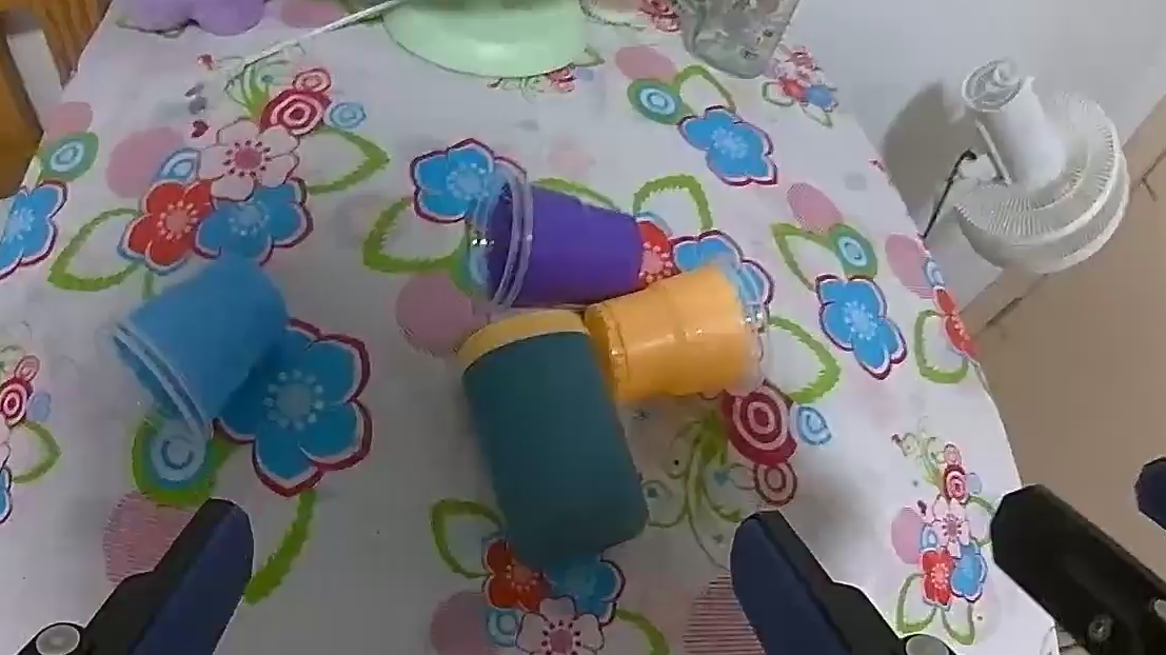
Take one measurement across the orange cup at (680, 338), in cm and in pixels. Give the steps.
True span ≈ 6.1 cm
Opposite edges: (661, 280), (698, 393)
Apparent span = sqrt((698 - 661)^2 + (393 - 280)^2) = 119 px
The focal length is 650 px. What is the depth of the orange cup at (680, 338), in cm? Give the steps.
Depth = focal length * true span / apparent span = 650 * 6.1 / 119 = 33.3 cm
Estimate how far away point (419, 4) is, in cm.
48.6
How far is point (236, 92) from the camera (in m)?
0.44
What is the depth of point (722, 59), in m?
0.53
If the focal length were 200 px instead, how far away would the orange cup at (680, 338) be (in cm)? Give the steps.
Depth = focal length * true span / apparent span = 200 * 6.1 / 119 = 10.3 cm
